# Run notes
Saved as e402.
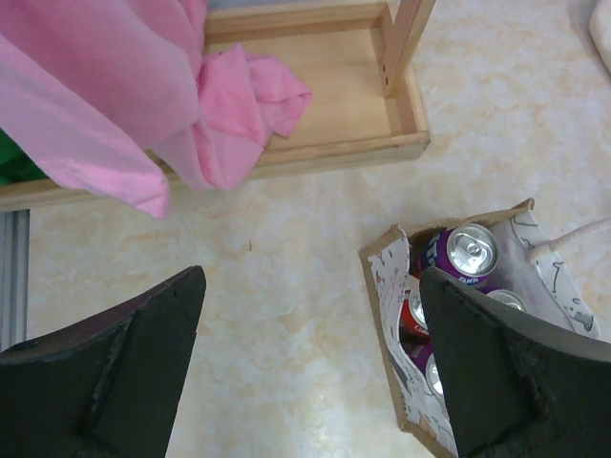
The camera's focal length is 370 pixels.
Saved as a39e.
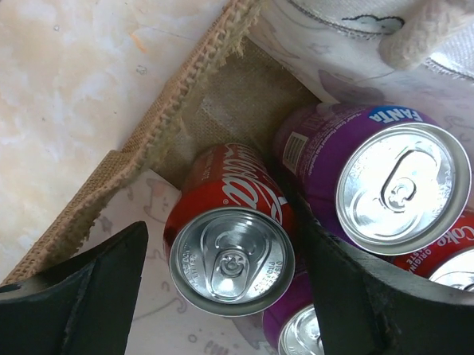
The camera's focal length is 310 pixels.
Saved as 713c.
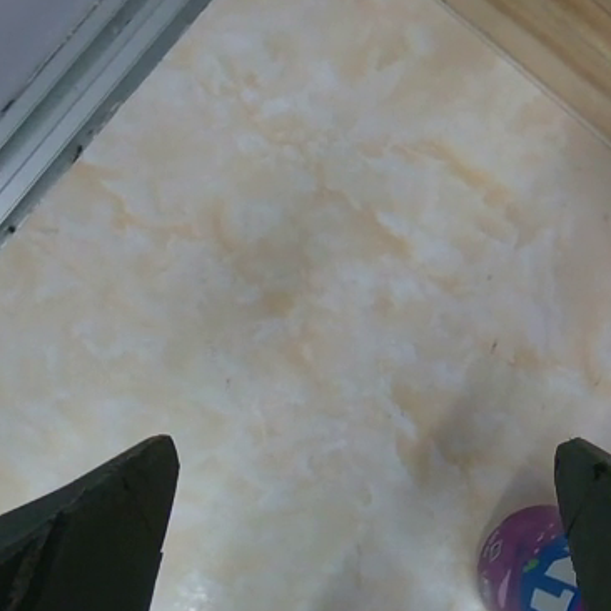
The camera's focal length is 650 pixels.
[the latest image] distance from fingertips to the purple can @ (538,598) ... 13 cm.
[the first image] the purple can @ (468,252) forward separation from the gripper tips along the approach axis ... 14 cm.
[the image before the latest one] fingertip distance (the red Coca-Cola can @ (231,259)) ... 2 cm.
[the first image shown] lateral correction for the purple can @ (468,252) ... Right.
